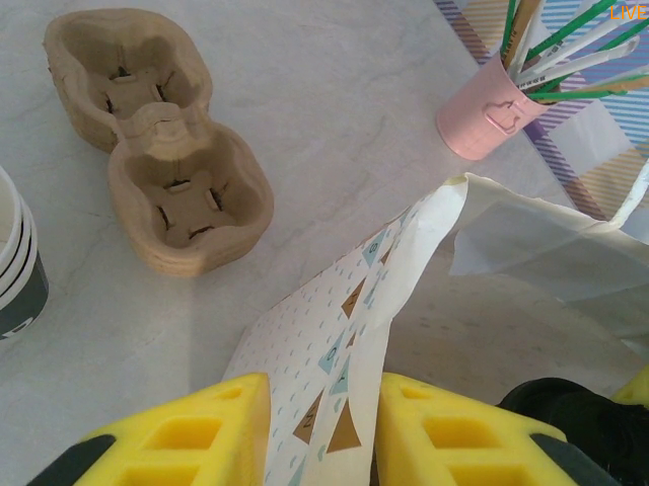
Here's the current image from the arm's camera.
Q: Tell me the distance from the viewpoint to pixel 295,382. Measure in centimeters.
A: 15.2 cm.
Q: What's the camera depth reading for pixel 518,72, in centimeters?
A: 45.0 cm.
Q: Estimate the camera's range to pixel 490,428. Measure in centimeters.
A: 6.5 cm.
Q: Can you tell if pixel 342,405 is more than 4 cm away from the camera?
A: Yep.
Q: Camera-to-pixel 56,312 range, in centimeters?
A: 29.2 cm.
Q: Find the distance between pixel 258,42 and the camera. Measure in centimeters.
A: 46.8 cm.
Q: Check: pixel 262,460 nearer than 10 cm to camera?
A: Yep.
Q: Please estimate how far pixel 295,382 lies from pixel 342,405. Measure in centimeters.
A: 6.6 cm.
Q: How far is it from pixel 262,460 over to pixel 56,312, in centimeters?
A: 27.7 cm.
